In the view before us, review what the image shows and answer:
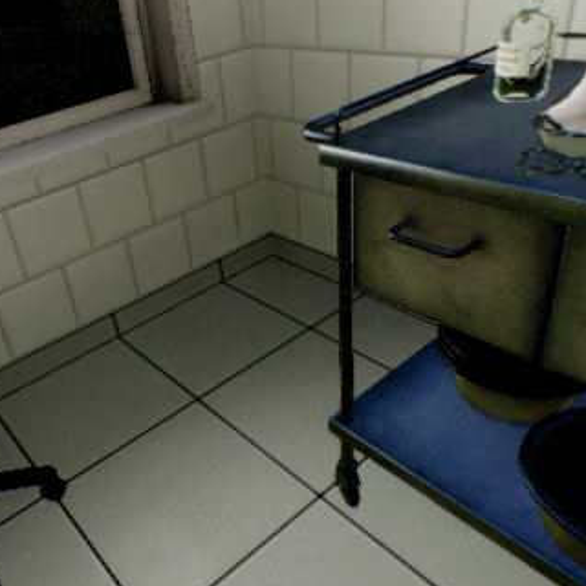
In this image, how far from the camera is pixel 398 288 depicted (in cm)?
106

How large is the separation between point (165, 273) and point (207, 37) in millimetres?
845

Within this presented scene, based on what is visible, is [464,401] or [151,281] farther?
[151,281]

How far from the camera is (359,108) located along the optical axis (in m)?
1.20

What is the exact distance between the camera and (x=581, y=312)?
2.79ft

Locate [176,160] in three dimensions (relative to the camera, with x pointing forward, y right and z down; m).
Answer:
(2.03, -0.42, -0.47)

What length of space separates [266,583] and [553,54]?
1.37m

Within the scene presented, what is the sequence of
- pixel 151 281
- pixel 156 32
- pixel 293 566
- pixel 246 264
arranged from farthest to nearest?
1. pixel 246 264
2. pixel 151 281
3. pixel 156 32
4. pixel 293 566

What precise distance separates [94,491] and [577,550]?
3.57 ft

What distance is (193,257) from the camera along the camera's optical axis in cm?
224

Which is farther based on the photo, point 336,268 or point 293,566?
point 336,268

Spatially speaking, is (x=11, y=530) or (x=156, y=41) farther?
(x=156, y=41)

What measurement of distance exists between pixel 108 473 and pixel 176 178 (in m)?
1.04

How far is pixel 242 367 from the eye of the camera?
1920mm

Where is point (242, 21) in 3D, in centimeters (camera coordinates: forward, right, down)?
(203, -19, -95)

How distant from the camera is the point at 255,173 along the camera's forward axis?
7.64 ft

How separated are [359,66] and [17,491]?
5.24ft

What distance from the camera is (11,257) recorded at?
1.69 m

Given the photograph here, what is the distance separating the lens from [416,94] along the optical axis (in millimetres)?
1763

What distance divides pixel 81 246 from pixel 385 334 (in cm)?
106

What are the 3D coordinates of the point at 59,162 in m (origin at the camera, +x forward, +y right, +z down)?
(1.60, -0.68, -0.38)

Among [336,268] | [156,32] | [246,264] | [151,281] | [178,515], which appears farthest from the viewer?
[246,264]

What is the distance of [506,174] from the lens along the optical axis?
834mm
